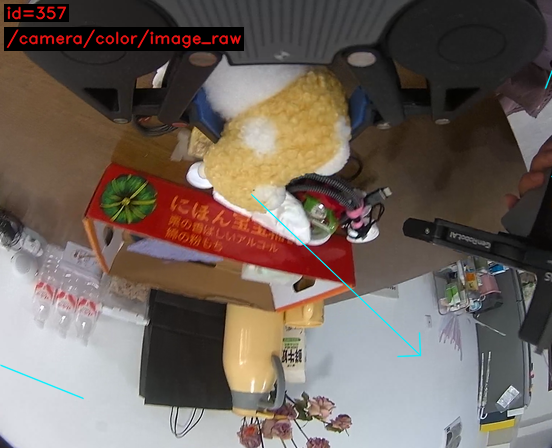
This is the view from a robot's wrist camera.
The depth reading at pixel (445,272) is 173 centimetres.
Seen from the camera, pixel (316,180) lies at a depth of 25 centimetres.
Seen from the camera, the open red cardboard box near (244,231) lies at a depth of 29 centimetres.
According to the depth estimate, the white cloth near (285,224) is 26 centimetres from the camera.
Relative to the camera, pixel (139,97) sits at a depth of 8 centimetres.
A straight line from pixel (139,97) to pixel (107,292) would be 59 centimetres long.
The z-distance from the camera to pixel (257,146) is 11 centimetres.
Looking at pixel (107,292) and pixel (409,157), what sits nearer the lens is pixel (409,157).
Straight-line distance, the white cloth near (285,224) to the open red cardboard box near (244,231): 6 centimetres.
